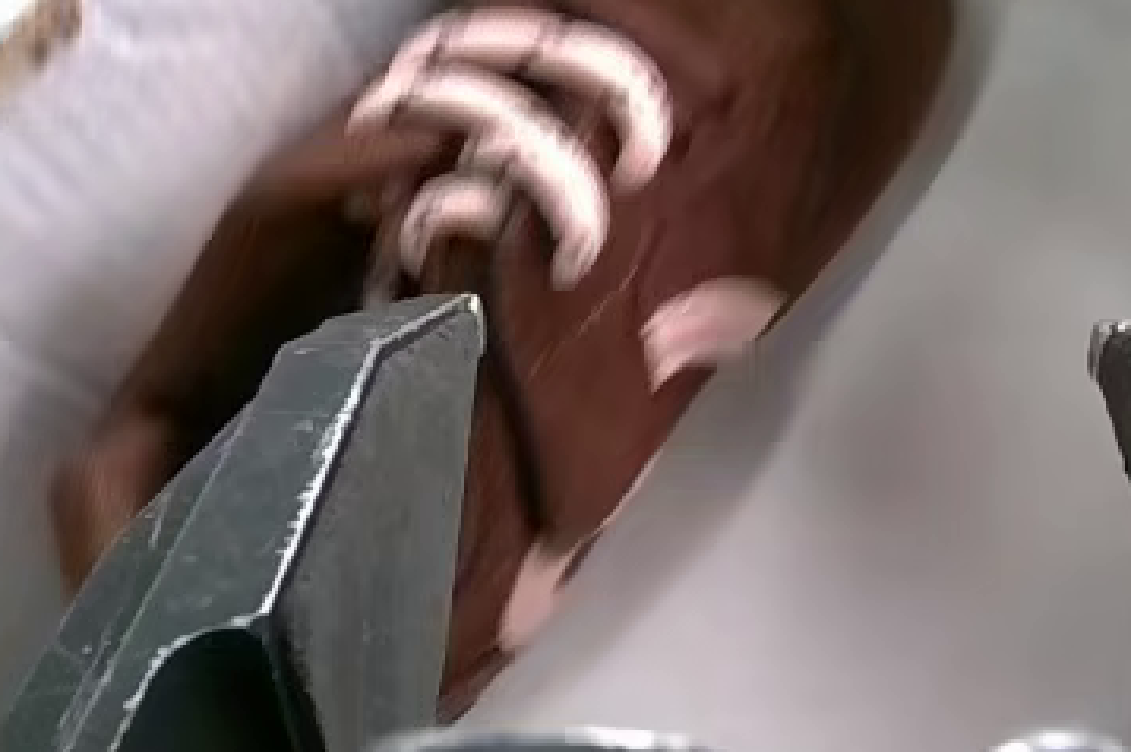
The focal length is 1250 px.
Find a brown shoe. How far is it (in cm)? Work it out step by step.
Position in the image: (658, 118)
Endpoints: (329, 120), (688, 405)
Apparent span = √((688 - 329)² + (405 - 120)²) = 458 px
True span ≈ 6.3 cm
Depth = focal length · true span / apparent span = 1250 · 6.3 / 458 = 17.2 cm
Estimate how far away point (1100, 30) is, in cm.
21.5
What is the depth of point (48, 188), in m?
0.146
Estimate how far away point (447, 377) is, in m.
0.093
